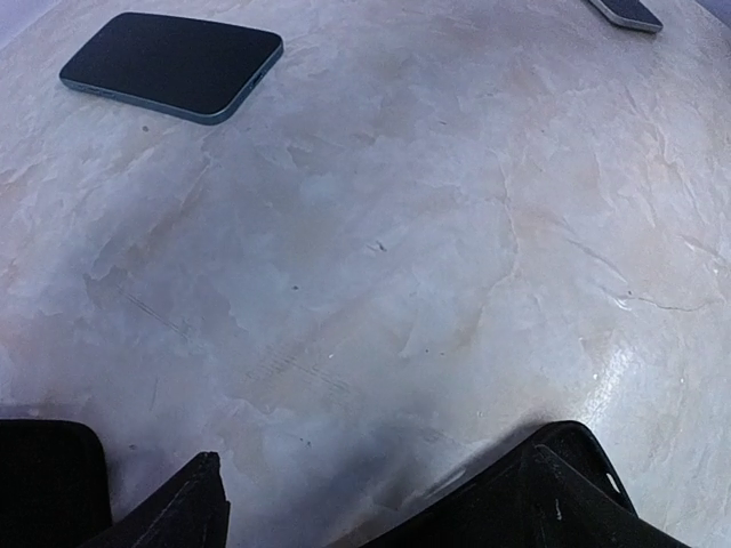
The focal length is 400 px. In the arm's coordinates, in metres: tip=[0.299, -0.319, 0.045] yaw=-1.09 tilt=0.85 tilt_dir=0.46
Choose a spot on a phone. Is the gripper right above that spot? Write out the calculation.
Phone: at (191, 69)
Going straight down, the gripper lands at: (368, 463)
Gap right in the image ≈ -0.093 m
Gap up in the image ≈ 0.186 m
Image right, in the arm's axes = (cos(yaw), sin(yaw)) = (cos(-1.09), sin(-1.09)) = (0.462, -0.887)
Image up, in the arm's axes = (-sin(yaw), cos(yaw)) = (0.887, 0.462)
Move = gap right × image right + gap up × image up = -0.093 × (0.462, -0.887) + 0.186 × (0.887, 0.462) = (0.122, 0.168) m
Target = tip + move = (0.299, -0.319) + (0.122, 0.168) = (0.421, -0.151) m
Distance to move = √(0.122² + 0.168²) = 0.208 m
Lined up (within 0.02 m)? 0.208 ≥ 0.02, so no
